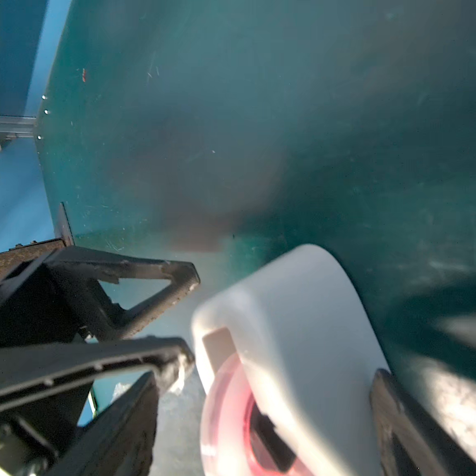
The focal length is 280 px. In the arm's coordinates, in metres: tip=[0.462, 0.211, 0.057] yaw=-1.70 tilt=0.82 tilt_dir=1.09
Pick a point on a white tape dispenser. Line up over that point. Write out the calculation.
White tape dispenser: pixel (294, 327)
Going straight down, the gripper lands at: (257, 399)
Gap right in the picture ≈ 0.008 m
Gap up in the picture ≈ 0.024 m
Picture right, in the arm's axes = (cos(yaw), sin(yaw)) = (cos(-1.70), sin(-1.70)) = (-0.129, -0.992)
Picture up, in the arm's axes = (-sin(yaw), cos(yaw)) = (0.992, -0.129)
Move = gap right · picture right + gap up · picture up = 0.008 · (-0.129, -0.992) + 0.024 · (0.992, -0.129) = (0.023, -0.011) m
Target = tip + move = (0.462, 0.211) + (0.023, -0.011) = (0.485, 0.200) m
Distance to move = √(0.023² + (-0.011)²) = 0.025 m
Lined up before the move (within 0.02 m)? 0.025 ≥ 0.02, so no
